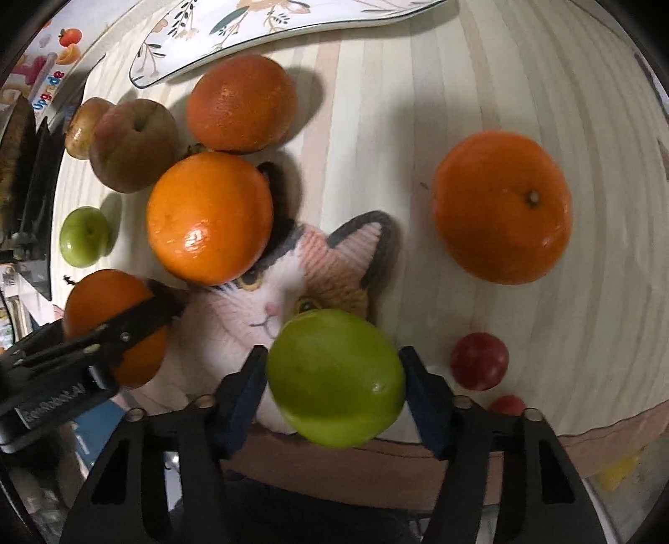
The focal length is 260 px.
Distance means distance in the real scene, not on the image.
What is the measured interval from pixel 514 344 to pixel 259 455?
0.162 m

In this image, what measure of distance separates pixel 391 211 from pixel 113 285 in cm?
14.3

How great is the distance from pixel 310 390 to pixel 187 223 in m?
0.072

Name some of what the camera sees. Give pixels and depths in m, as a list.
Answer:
- cat-print cloth [259, 301]: 0.122 m
- green apple [336, 378]: 0.079 m

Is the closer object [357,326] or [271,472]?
[357,326]

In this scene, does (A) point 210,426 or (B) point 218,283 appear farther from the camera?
(B) point 218,283

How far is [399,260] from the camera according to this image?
10.5 centimetres

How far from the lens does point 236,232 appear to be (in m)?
0.086

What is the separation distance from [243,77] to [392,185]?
0.250 ft

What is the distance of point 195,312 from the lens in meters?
0.133

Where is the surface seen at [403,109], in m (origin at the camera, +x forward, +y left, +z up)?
(0.095, -0.033, 0.080)

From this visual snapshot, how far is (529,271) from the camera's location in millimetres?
65

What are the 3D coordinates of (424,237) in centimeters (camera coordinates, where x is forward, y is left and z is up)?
(10.1, -3.8, 2.0)

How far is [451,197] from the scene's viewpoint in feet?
0.243

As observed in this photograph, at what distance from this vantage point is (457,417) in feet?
0.214

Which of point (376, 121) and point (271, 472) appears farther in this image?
point (271, 472)

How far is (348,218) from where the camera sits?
0.108 meters

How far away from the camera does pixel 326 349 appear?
0.273 ft
